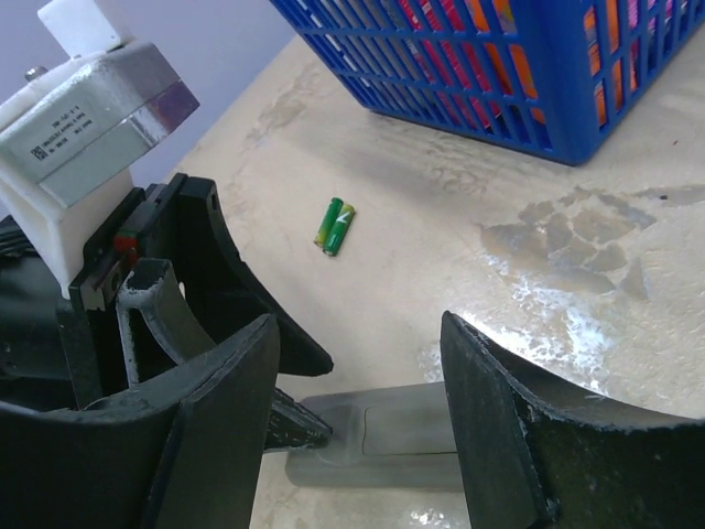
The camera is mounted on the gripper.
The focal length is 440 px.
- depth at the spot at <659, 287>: 7.9 inches
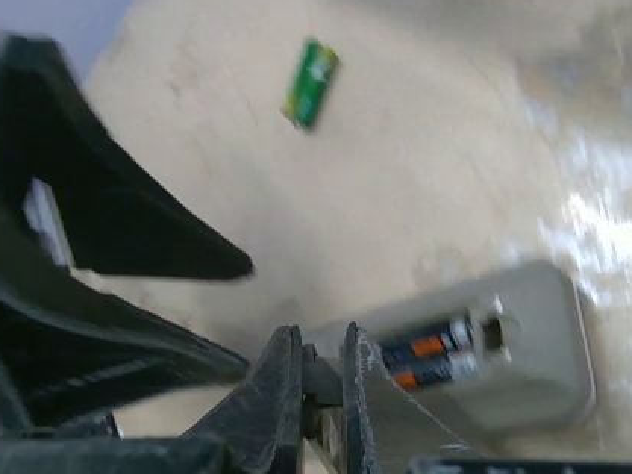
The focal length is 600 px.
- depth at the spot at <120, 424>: 13.0 inches
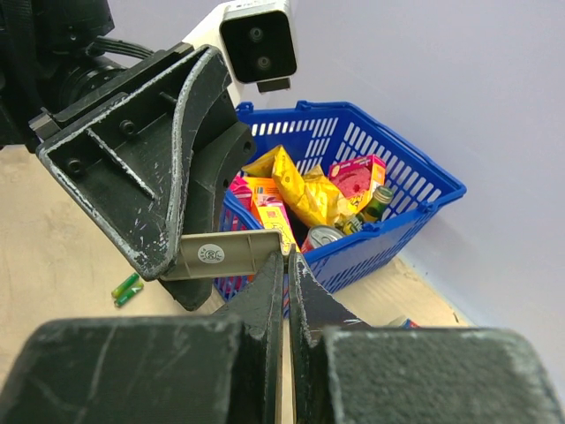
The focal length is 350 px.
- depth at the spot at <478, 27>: 21.4 inches
